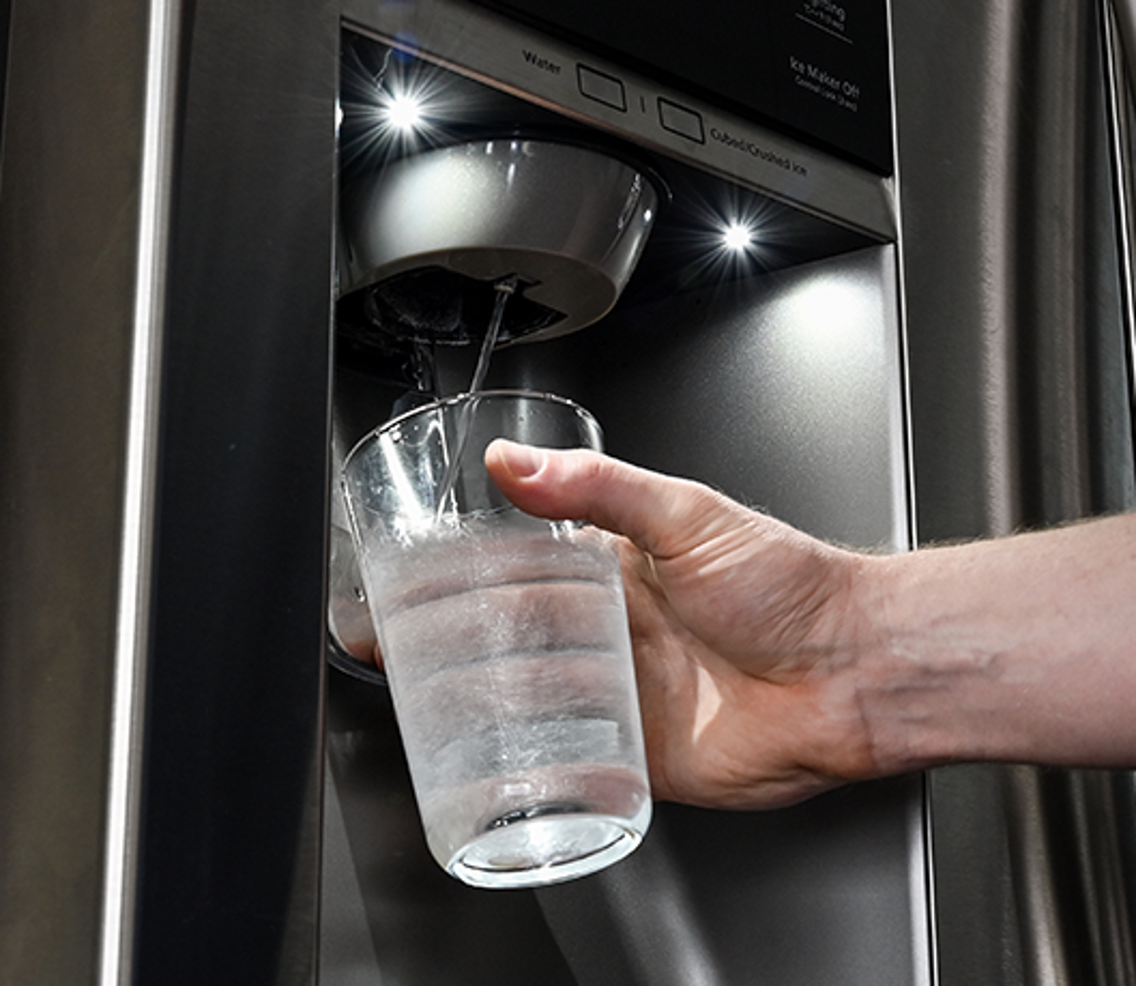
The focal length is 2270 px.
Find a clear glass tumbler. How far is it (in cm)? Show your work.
Pixel: (499, 645)
Edges: (439, 404), (559, 877)
Size in pixels = sqrt((559 - 439)^2 + (877 - 404)^2) = 488 px
Physical size: about 14.2 cm
Distance = focal length * physical size / size in pixels = 2270 * 14.2 / 488 = 66.1 cm
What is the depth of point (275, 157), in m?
0.644
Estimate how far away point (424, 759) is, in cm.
65.5
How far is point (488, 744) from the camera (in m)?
0.643
